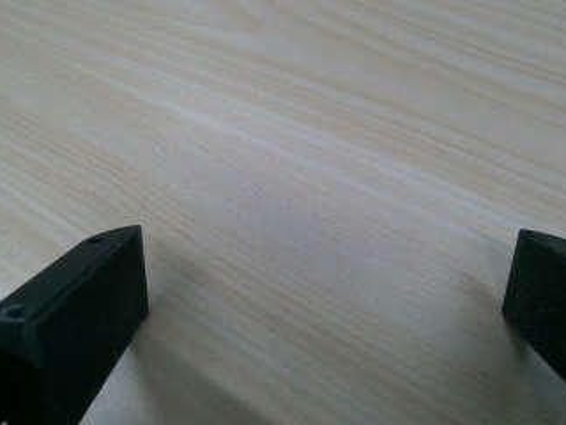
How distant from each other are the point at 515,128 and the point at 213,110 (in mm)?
101

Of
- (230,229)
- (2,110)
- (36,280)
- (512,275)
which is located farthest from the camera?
(2,110)

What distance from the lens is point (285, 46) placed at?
14.3 centimetres

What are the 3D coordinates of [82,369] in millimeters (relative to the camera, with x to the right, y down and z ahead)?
(-32, 25, 62)

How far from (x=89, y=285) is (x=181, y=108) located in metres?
0.082

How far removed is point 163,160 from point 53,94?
51mm

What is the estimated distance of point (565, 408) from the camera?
0.294 feet

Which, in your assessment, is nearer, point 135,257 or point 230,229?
point 135,257

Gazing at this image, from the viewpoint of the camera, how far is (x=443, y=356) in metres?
0.095

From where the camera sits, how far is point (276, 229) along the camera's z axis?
11.1 centimetres

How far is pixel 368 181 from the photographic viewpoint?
0.117m

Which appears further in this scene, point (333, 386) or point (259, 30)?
point (259, 30)

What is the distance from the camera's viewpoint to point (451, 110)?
12.9 centimetres

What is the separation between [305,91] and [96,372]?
10.5cm

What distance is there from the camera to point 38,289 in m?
0.059

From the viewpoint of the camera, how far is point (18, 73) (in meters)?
0.139

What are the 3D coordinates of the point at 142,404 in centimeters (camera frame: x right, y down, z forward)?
(-3.3, 4.6, 9.1)
